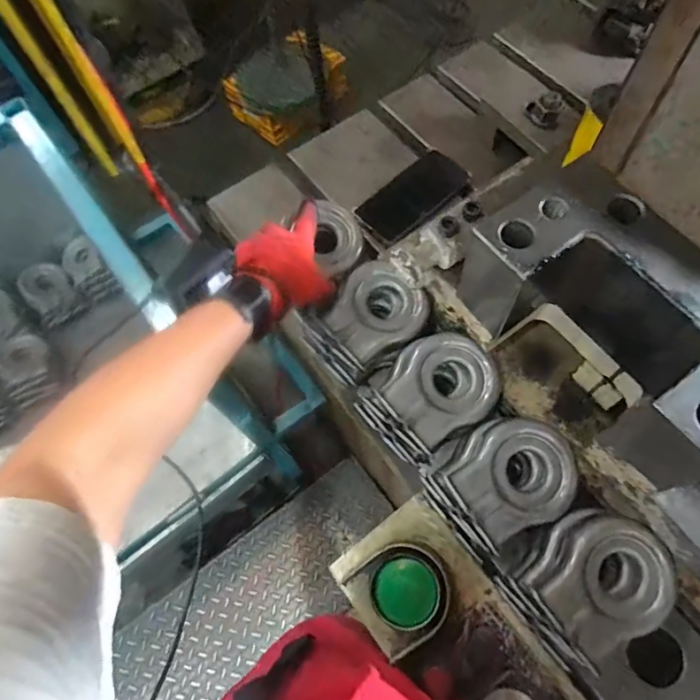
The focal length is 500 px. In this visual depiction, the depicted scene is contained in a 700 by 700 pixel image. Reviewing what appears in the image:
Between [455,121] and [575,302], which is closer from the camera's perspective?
[575,302]

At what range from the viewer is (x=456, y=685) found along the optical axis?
1.612 ft

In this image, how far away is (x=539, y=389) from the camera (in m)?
0.54

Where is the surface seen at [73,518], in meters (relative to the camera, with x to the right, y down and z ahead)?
(-0.130, 0.079, 0.242)

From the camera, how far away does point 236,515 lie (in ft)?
4.54

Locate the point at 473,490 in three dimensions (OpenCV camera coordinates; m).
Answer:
(0.114, 0.130, 0.463)

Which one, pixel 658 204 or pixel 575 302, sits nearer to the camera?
pixel 658 204

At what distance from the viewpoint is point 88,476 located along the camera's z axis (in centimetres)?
29.0

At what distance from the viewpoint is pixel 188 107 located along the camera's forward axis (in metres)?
2.23

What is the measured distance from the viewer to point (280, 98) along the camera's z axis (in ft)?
6.71

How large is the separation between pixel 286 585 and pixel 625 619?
930 millimetres

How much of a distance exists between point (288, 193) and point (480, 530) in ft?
1.62

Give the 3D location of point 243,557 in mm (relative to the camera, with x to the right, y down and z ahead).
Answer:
(-255, 500, 1222)

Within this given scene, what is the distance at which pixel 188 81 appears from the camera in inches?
84.64

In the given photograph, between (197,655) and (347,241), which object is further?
(347,241)

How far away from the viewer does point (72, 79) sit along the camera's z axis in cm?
57.3

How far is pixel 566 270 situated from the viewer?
17.25 inches

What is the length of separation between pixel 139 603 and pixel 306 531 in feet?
1.65

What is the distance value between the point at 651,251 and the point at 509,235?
0.11m

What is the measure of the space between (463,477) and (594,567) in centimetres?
13.5

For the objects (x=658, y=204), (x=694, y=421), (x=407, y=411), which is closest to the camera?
(x=658, y=204)

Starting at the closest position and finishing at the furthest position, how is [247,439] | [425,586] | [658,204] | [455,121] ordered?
[658,204], [425,586], [455,121], [247,439]
